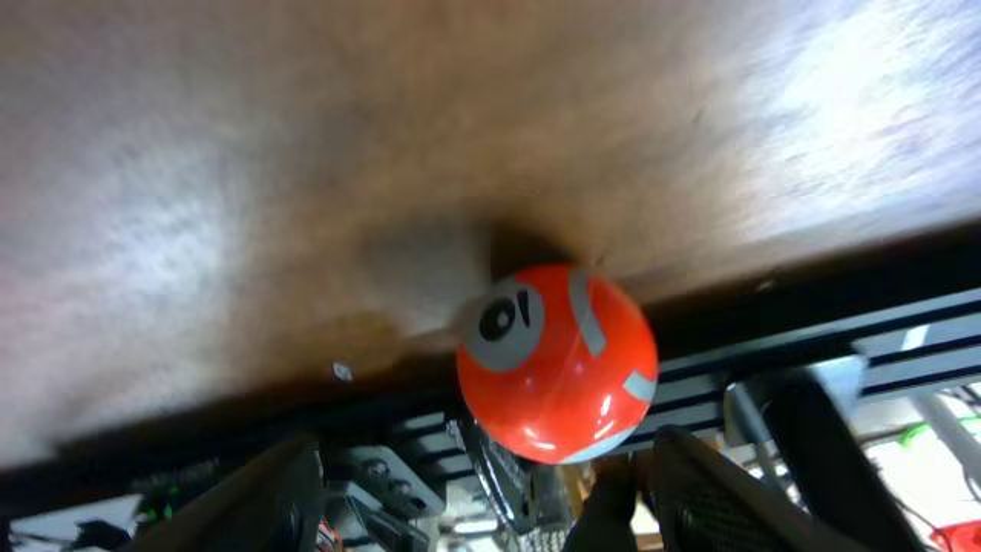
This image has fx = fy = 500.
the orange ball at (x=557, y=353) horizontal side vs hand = right
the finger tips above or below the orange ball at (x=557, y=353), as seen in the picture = below
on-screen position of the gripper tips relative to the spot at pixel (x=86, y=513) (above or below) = above
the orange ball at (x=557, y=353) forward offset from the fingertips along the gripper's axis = 3 cm
